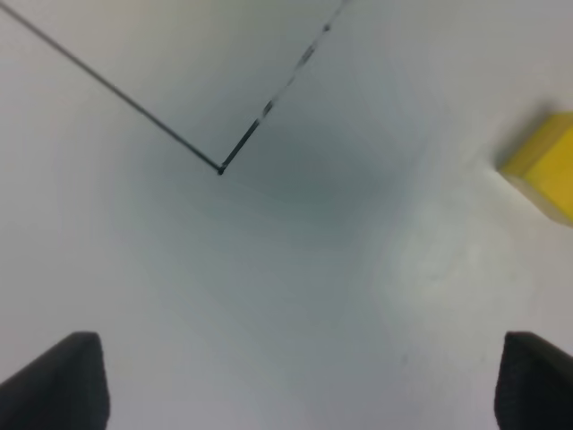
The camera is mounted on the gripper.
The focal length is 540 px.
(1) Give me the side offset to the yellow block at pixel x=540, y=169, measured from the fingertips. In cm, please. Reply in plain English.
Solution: Should be 11.4 cm right.
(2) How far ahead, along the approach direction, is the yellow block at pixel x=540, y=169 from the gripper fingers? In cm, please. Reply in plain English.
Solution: That'd be 14.2 cm.
